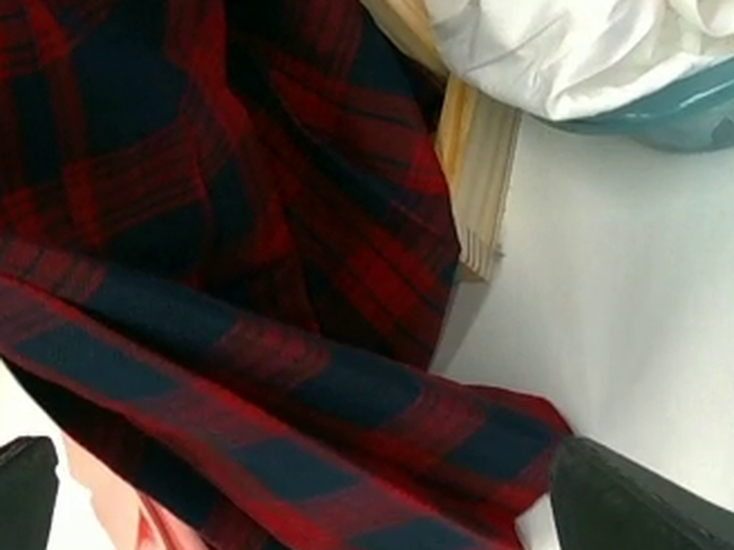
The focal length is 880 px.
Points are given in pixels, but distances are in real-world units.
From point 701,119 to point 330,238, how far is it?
0.174 meters

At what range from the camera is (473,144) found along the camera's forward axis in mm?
449

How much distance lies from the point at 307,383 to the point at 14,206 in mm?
112

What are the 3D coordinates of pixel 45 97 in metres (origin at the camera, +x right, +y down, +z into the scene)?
(-0.097, -0.054, 0.263)

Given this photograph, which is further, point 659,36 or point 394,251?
point 394,251

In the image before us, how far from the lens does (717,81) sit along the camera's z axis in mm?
339

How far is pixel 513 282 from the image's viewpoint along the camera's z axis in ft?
1.473

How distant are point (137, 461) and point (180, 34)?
0.163 m

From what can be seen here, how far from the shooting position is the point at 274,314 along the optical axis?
1.381ft

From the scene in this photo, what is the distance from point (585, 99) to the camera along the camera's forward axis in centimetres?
34.3

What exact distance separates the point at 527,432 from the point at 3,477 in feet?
0.879

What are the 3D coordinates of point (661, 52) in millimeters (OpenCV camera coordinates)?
(111, -84, 345)

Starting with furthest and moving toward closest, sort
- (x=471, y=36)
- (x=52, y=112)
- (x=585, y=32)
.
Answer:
(x=471, y=36), (x=585, y=32), (x=52, y=112)

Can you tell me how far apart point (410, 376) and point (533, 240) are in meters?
0.160

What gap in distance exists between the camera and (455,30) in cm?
40.0

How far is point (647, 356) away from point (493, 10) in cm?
16.5

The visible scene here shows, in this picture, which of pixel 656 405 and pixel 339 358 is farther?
pixel 656 405

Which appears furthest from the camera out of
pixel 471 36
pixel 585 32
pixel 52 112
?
pixel 471 36

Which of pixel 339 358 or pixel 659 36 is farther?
pixel 659 36

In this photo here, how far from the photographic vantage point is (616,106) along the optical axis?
13.55 inches

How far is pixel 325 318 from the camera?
0.445 meters

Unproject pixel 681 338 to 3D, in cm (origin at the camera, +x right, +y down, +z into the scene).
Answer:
(13.7, 2.8, 39.2)

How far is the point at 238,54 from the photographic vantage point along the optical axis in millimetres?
424
